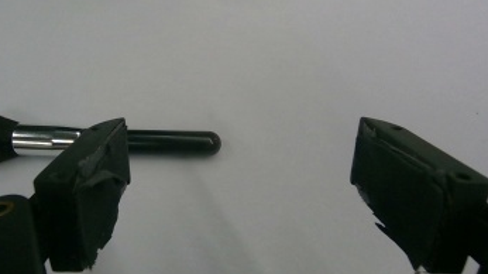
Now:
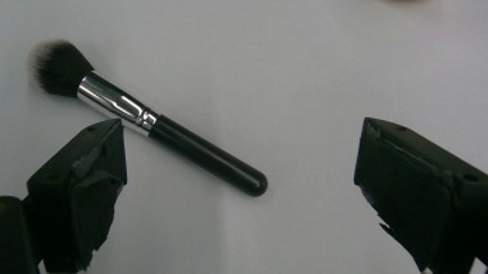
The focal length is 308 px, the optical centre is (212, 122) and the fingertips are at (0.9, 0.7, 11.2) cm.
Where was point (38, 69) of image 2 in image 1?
out of view
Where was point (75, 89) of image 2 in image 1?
[10, 146]
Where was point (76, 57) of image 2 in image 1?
out of view
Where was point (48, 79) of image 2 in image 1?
out of view
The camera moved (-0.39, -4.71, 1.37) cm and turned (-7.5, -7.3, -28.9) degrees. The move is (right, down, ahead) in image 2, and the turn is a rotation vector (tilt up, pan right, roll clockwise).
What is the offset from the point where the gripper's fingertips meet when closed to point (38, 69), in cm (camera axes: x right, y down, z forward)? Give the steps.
Same point in image 1: out of view, so can't triangulate
Depth ≈ 18.3 cm
Right of the camera = (x - centre x) × depth / focal length = (38 - 212) × 18.3 / 308 = -10.3 cm
Down from the camera = (y - centre y) × depth / focal length = (69 - 122) × 18.3 / 308 = -3.1 cm
From the fingertips = (right, down, depth) - fingertips = (-10.3, -3.1, 18.3) - (0.9, 0.7, 11.2) = (-11.2, -3.8, 7.1) cm
Between the fingers? no
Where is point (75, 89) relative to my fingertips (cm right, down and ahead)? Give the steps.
Same point in image 1: (10, 146)
Lens distortion: small
With the camera's turn undone = (10, 146) rotated by (7.5, 7.3, 28.9) degrees = (80, 21)
Shift in y = 21 - 89 = -68 px
Pixels from centre = 21 - 122 = -101 px
Depth = (focal length × move down - pixels from centre × move ahead) / shift = (308 × (-4.71) - (-101) × 1.37) / (-68) = (-1450.68 - (-138.37)) / (-68) = -1312.31 / (-68) = 19.3 cm
Right of the camera = (x - centre x) × depth / focal length = (75 - 212) × 19.3 / 308 = -8.6 cm
Down from the camera = (y - centre y) × depth / focal length = (89 - 122) × 19.3 / 308 = -2.1 cm
From the fingertips = (right, down, depth) - fingertips = (-8.6, -2.1, 19.3) - (0.9, 0.7, 11.2) = (-9.5, -2.8, 8.1) cm
Between the fingers? no
